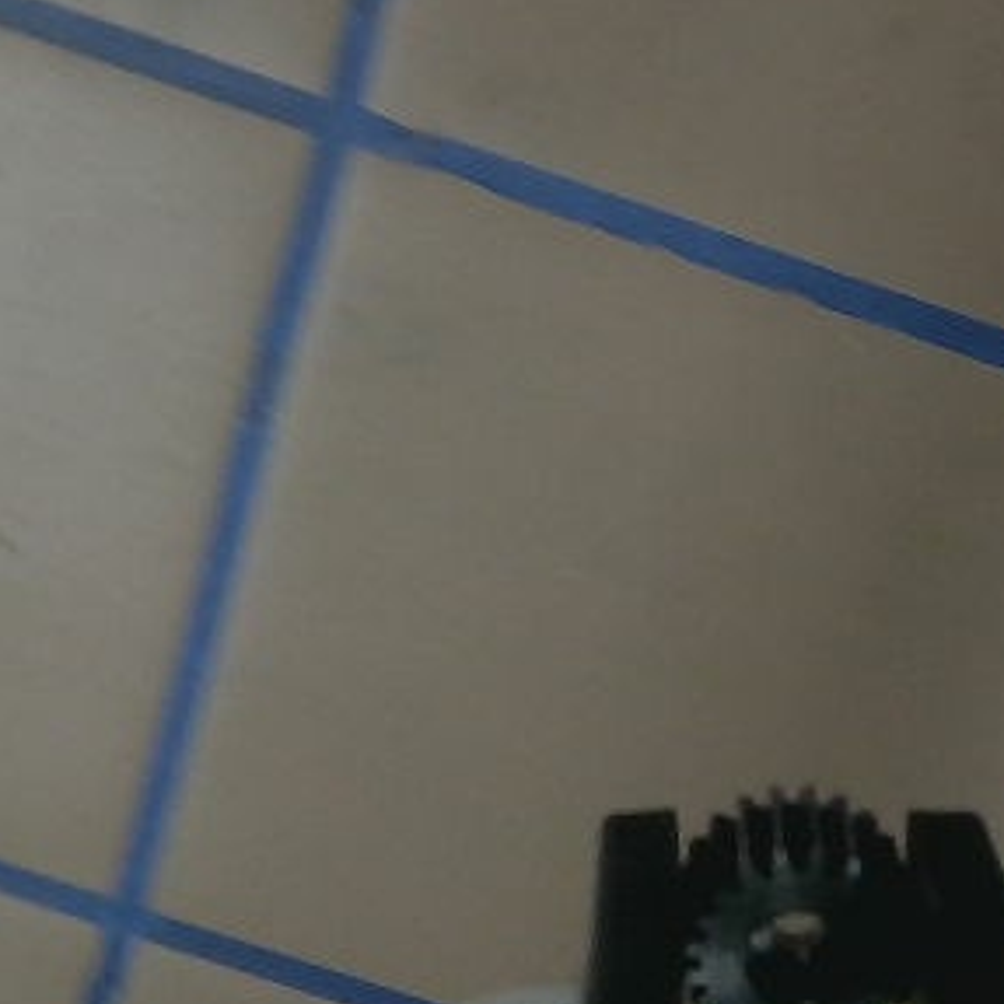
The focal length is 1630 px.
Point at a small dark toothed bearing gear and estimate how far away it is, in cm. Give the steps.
Position in the image: (799, 879)
Opposite edges: (699, 924), (909, 918)
Size in pixels = sqrt((909 - 699)^2 + (924 - 918)^2) = 210 px
Actual size ≈ 1.7 cm
Distance = focal length * actual size / size in pixels = 1630 * 1.7 / 210 = 13.2 cm
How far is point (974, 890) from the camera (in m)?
0.137
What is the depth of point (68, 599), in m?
0.442
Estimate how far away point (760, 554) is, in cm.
43.0
